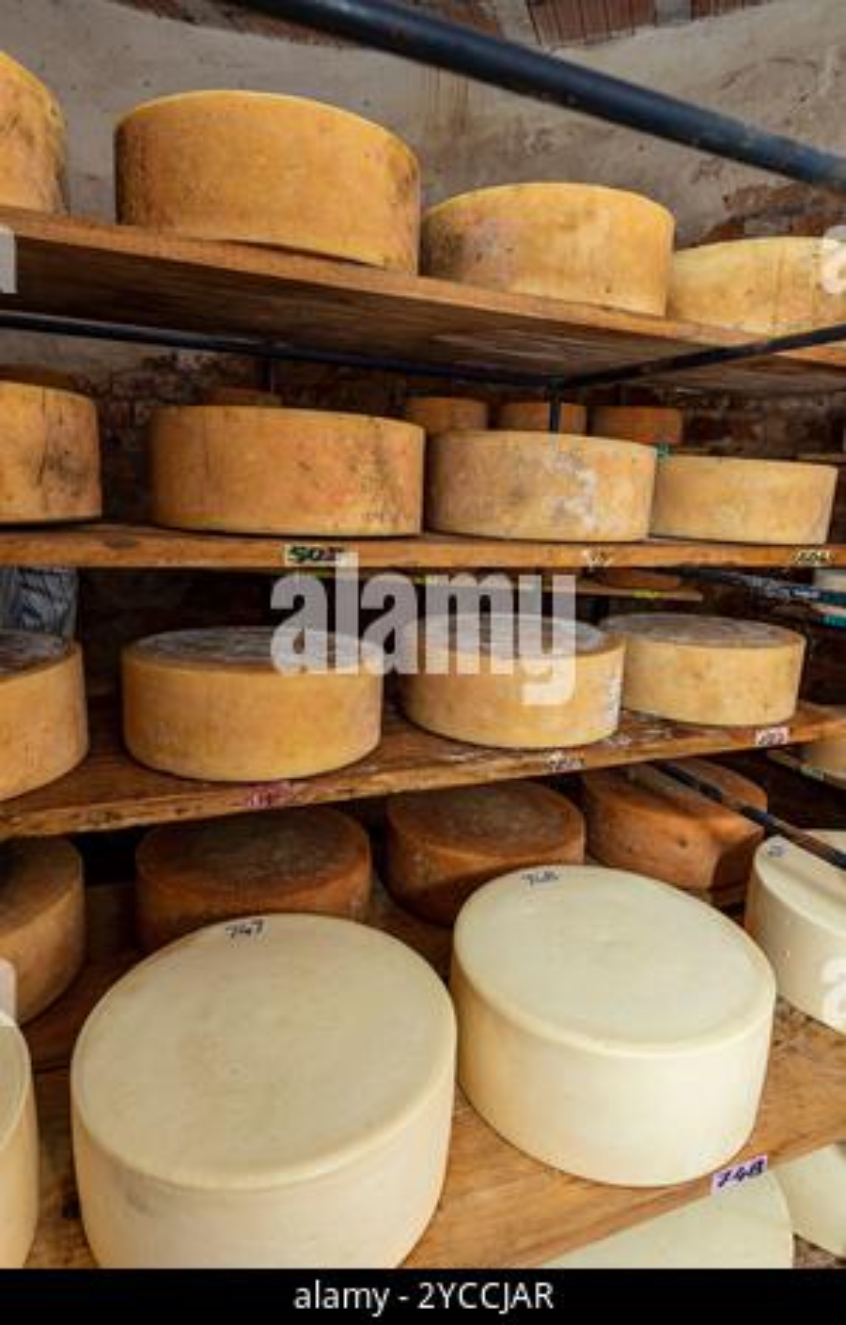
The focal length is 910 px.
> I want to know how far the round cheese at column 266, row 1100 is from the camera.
81.0 cm.
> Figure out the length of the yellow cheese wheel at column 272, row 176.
28.8 cm.
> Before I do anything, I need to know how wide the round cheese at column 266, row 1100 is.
32.6 cm.
